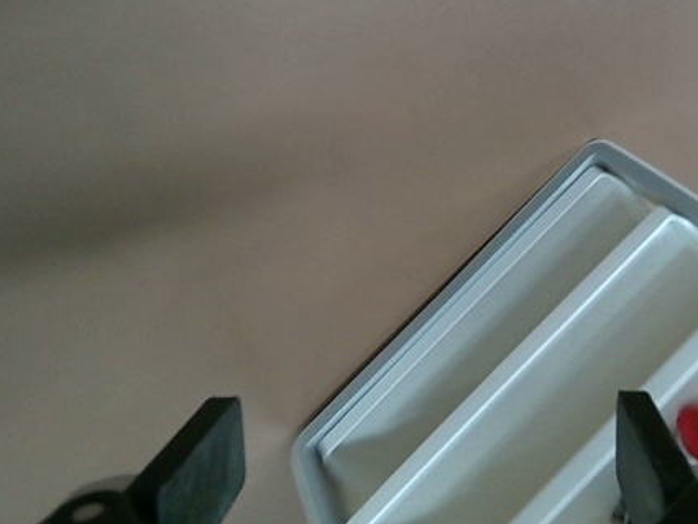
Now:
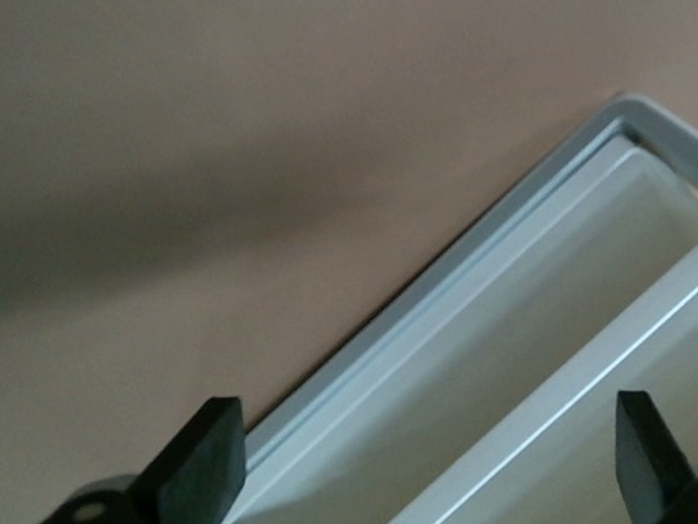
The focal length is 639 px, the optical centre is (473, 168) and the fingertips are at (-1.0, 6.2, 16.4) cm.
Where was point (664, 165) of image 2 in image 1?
[623, 184]
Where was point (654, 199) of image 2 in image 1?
[621, 210]
